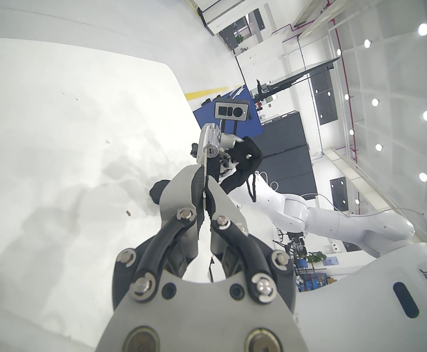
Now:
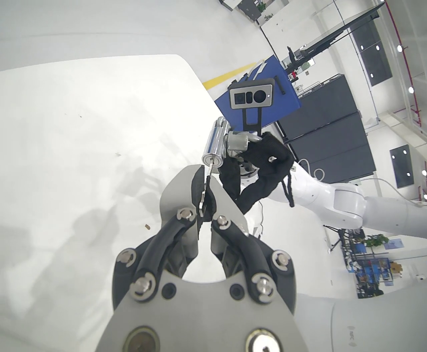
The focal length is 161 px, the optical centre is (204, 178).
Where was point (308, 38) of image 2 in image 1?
[274, 76]
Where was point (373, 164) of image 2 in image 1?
[316, 190]
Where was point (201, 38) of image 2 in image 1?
[182, 53]
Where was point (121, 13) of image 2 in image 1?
[109, 10]
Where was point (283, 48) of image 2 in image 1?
[253, 80]
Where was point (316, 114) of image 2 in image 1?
[274, 141]
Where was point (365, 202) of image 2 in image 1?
[307, 211]
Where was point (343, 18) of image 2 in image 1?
[305, 64]
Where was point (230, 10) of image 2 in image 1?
[211, 35]
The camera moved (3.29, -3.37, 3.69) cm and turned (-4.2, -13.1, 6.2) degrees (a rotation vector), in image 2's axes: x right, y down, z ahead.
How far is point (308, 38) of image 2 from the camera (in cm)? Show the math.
In image 1: (274, 76)
Lens distortion: too large to triangulate
Estimated depth ≈ 468.5 cm
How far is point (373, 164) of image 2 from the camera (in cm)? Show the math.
In image 1: (316, 190)
Lens distortion: too large to triangulate
Estimated depth ≈ 323.6 cm
